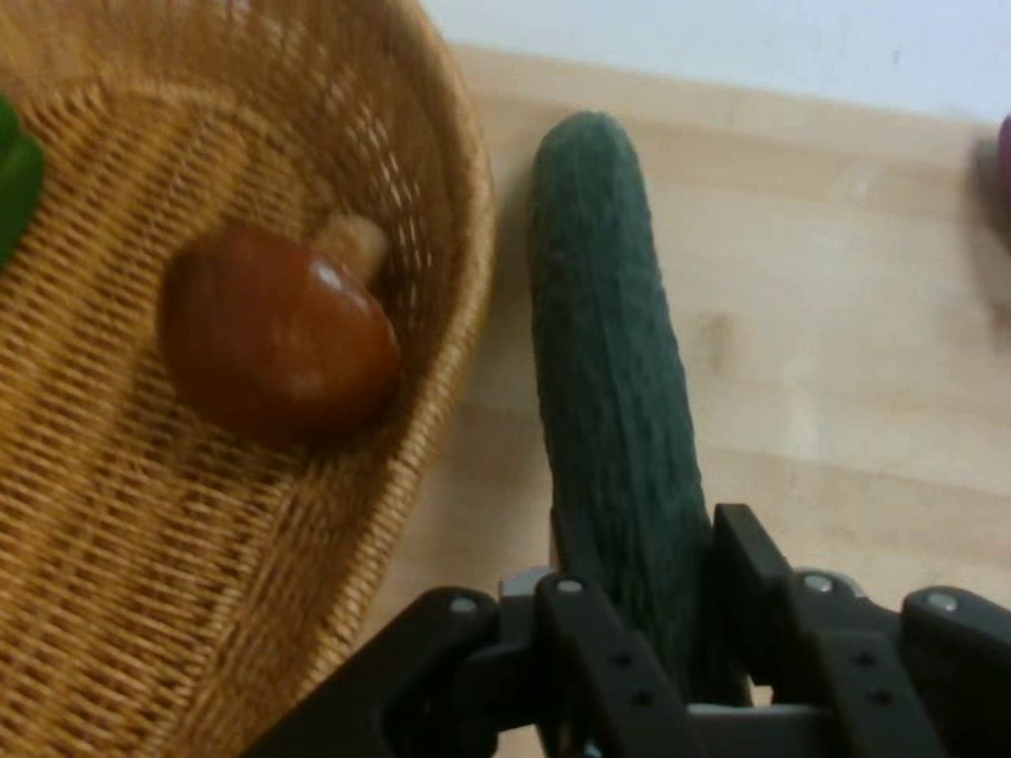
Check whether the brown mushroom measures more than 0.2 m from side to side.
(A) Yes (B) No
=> B
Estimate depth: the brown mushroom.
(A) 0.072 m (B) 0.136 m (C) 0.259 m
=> C
